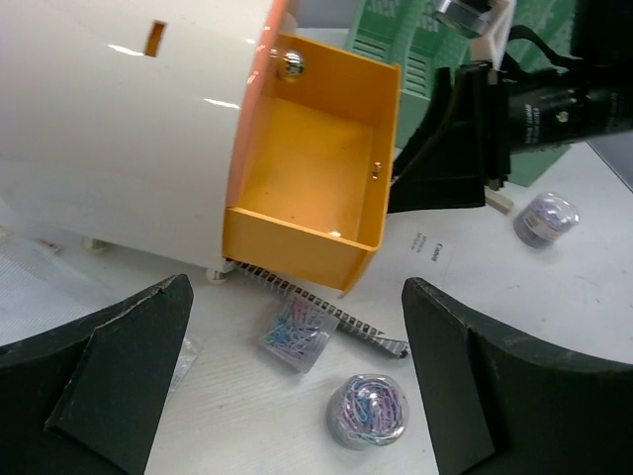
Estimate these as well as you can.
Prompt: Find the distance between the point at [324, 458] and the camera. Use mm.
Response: About 339 millimetres

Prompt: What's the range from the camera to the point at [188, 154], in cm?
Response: About 21.9 centimetres

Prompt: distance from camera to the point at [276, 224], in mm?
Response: About 253 millimetres

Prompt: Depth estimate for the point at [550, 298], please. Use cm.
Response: About 48.7 centimetres

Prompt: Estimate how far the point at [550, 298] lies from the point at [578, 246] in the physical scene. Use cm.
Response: About 11.7 centimetres

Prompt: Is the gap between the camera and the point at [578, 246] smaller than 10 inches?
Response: Nope

